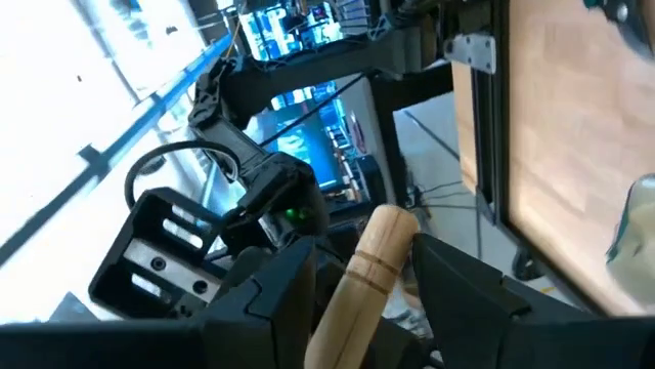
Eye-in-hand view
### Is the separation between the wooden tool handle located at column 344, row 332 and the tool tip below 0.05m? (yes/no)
Yes.

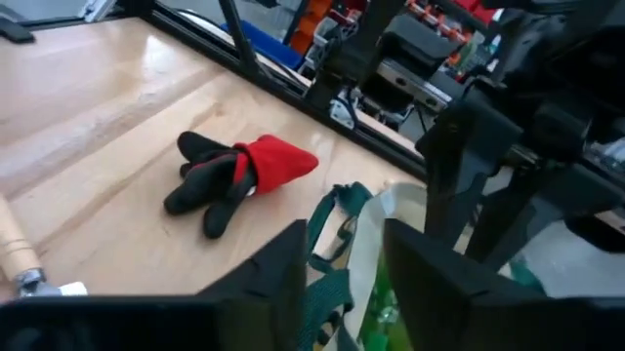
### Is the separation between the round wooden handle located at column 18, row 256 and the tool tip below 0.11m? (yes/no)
No.

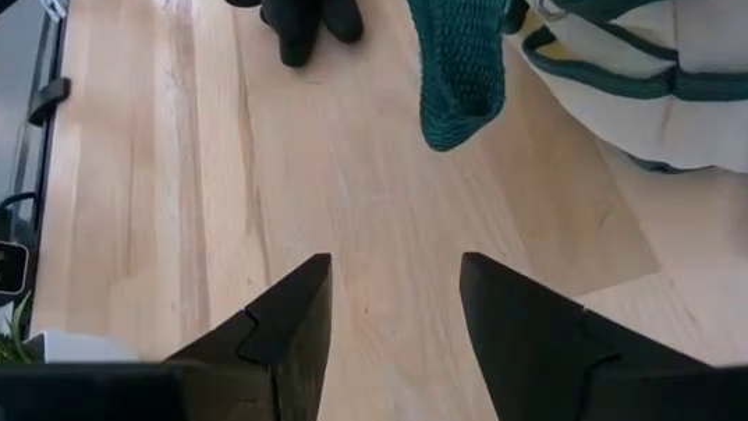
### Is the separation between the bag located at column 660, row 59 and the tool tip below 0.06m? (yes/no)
No.

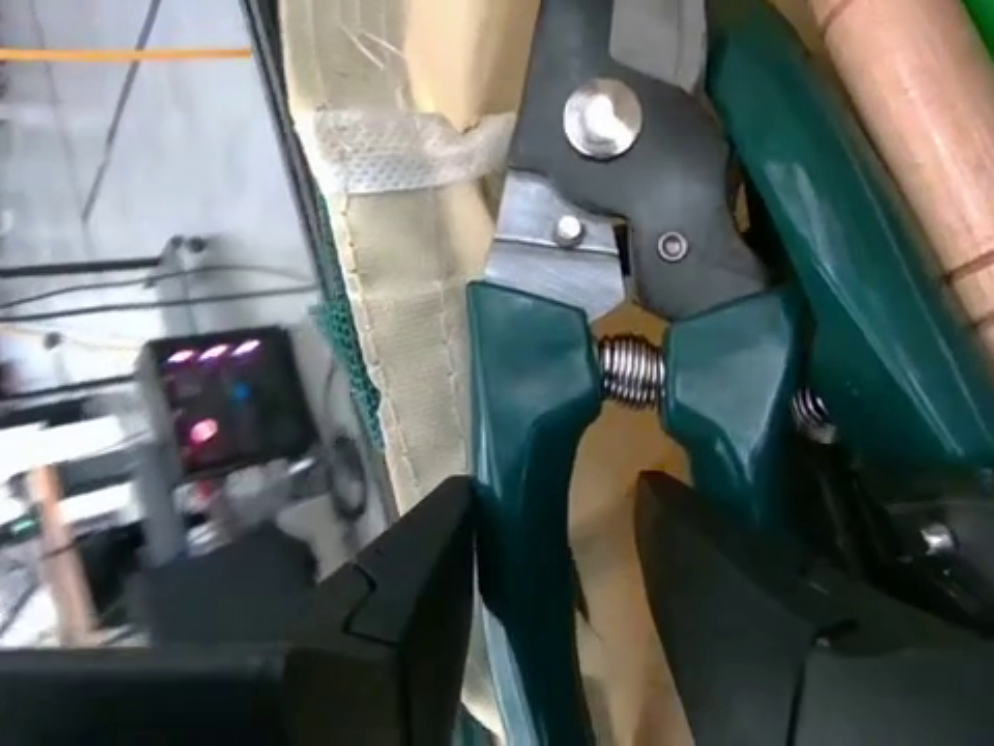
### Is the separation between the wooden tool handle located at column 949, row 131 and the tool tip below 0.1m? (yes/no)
Yes.

